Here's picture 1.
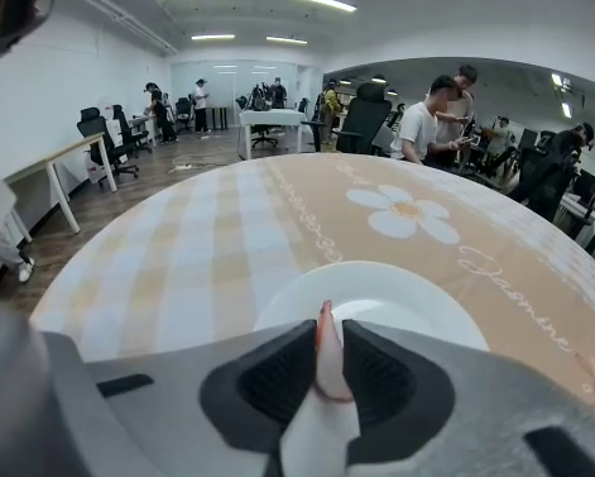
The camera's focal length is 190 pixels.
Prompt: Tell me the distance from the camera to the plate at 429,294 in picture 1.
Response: 0.13 metres.

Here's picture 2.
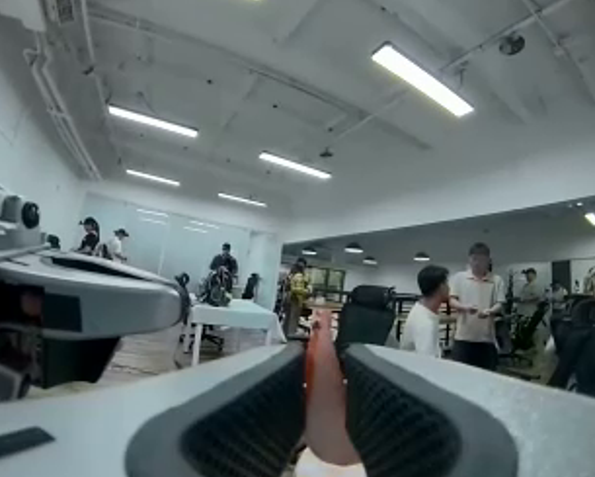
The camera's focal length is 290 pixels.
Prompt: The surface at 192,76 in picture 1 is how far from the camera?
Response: 4.47 metres.

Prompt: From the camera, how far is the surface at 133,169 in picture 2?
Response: 6.21 metres.

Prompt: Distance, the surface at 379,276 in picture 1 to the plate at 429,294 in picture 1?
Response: 0.04 metres.

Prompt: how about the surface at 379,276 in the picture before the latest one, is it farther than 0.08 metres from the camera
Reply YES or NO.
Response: YES.

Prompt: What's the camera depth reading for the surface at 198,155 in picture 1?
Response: 3.21 metres.

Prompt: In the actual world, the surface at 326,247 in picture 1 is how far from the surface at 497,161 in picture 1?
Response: 4.72 metres.

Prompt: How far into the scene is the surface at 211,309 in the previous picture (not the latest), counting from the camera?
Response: 0.13 metres.

